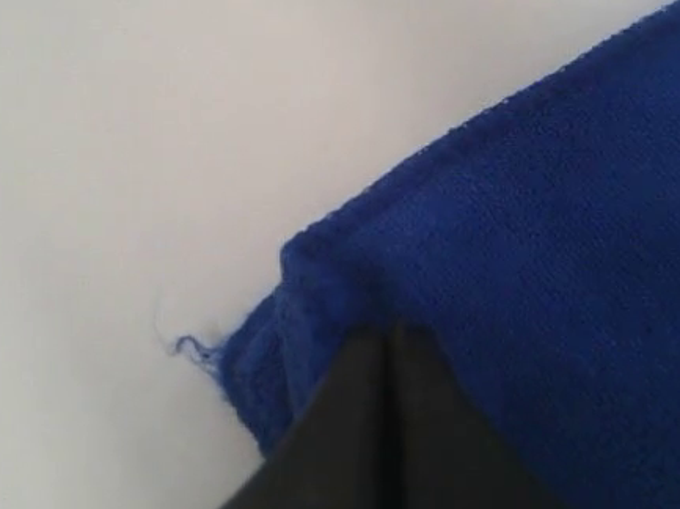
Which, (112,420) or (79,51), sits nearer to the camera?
(112,420)

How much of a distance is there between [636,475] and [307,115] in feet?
0.33

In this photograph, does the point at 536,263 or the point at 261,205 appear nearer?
the point at 536,263

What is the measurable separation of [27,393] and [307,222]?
6.7 centimetres

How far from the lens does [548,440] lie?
0.14m

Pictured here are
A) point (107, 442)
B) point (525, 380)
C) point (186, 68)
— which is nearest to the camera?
point (525, 380)

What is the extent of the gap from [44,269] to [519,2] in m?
0.12

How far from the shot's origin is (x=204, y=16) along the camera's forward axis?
19.3 cm

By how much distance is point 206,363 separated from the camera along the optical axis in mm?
160

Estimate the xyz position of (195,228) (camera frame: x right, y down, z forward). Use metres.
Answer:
(-0.032, -0.006, 0.174)

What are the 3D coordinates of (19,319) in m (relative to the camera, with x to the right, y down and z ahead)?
(-0.069, 0.014, 0.175)

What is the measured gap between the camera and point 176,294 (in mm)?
169

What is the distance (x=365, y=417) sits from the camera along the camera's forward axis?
0.296 feet

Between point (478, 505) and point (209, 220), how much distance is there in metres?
0.11

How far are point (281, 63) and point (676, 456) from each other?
0.12 m

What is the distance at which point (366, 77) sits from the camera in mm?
179

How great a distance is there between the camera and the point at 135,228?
0.18 m

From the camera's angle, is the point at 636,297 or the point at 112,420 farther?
the point at 112,420

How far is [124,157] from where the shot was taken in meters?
0.18

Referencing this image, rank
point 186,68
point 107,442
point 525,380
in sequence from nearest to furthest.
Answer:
point 525,380 < point 107,442 < point 186,68

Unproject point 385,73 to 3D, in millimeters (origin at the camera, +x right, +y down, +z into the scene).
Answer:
(11, -43, 178)

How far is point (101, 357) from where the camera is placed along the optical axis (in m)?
0.17
